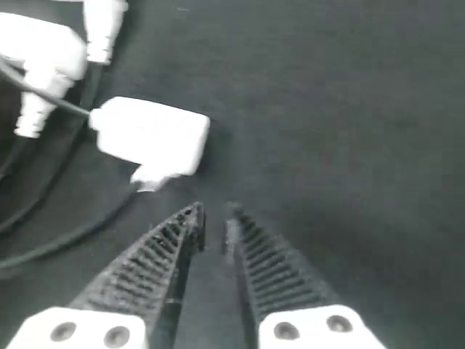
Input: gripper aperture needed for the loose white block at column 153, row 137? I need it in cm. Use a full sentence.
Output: Side to side, the width of the loose white block at column 153, row 137 is about 5 centimeters.
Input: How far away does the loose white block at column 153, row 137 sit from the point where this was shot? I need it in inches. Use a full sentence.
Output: The loose white block at column 153, row 137 appears at a camera distance of 6 inches.
